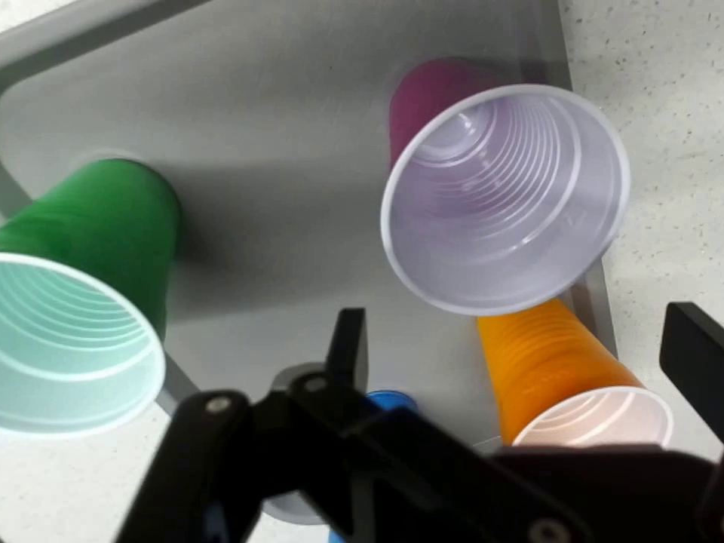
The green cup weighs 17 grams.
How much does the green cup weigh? 17 grams
From this vantage point, how far off is the green cup near (112,211)? No need to be exact. Maybe 10in.
i need the depth for the spot at (47,121)
No need to be exact. 11in from the camera.
At what distance from the camera does the spot at (87,78) appear? No need to be exact. 11in from the camera.
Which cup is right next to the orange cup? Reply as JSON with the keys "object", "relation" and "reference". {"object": "purple cup", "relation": "next to", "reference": "orange cup"}
Tell me the distance from the camera to the spot at (372,133). No need to be exact. Close to 12in.
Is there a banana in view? No, there is no banana in view.
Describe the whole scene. Several colourful plastic cups with pale insides are gathered on and around a grey tray, which sits on a light speckled surface. Black gripper parts cover much of the lower part of the view and partly hide something blue.
